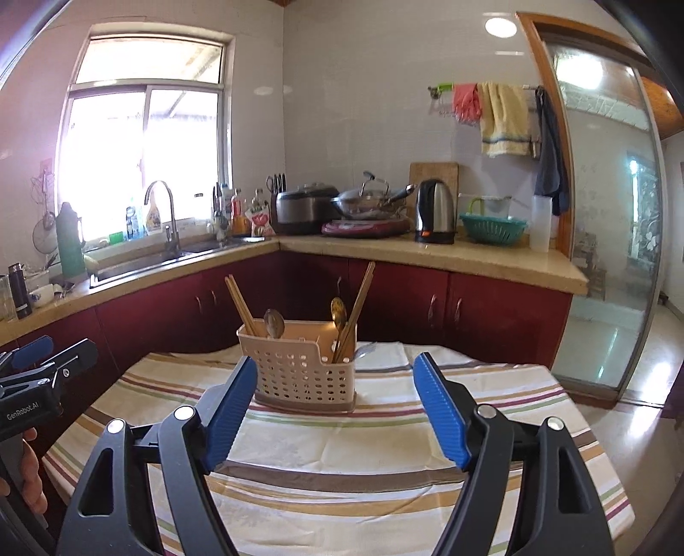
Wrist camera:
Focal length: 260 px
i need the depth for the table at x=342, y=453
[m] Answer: 0.331 m
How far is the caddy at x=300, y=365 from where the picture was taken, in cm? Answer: 38.6 cm
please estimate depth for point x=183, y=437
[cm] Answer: 6.2 cm
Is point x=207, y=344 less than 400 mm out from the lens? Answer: no
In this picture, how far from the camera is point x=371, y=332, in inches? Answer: 36.7 in
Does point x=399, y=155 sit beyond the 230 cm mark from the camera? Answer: no
